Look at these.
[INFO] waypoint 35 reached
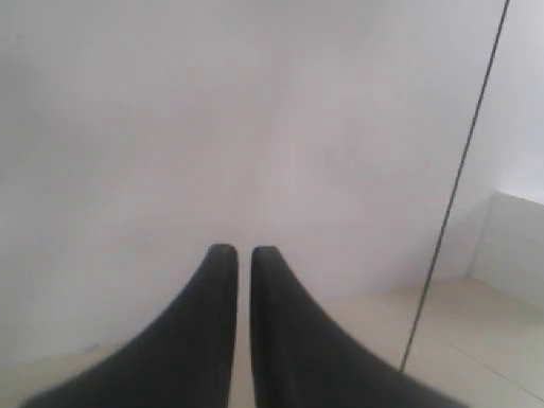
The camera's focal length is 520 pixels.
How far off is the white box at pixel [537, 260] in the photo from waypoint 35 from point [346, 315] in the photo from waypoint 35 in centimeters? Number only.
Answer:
47.7
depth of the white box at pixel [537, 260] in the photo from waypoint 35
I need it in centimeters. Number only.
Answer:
110.4
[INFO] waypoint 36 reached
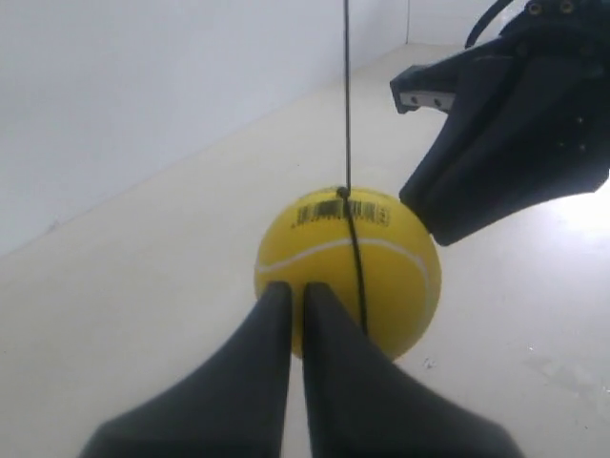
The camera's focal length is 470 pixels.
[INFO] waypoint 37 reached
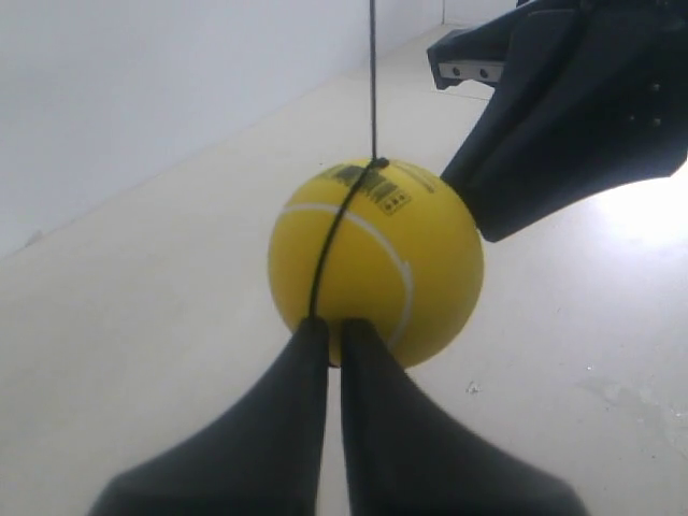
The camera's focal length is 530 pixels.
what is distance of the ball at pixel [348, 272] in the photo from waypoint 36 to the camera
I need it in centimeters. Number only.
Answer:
12.8
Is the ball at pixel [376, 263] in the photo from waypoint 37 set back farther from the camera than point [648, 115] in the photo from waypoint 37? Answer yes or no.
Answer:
no
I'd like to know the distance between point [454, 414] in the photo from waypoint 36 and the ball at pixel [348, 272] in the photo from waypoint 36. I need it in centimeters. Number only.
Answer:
6.7
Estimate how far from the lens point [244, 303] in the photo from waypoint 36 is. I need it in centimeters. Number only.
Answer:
41.4
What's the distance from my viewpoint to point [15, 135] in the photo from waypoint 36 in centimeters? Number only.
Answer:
47.7
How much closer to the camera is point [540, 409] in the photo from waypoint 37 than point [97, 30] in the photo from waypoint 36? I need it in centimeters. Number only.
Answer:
18.9
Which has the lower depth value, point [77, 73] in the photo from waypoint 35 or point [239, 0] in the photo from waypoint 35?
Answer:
point [77, 73] in the photo from waypoint 35
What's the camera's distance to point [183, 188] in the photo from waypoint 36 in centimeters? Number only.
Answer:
60.1
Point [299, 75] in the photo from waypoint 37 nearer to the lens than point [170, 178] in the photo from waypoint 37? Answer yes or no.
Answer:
no
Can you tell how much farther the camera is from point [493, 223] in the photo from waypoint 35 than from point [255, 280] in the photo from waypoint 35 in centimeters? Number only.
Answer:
106.1
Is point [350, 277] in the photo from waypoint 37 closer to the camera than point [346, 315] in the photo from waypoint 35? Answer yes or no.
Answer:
yes
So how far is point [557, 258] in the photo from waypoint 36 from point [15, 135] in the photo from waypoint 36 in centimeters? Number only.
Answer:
53.4
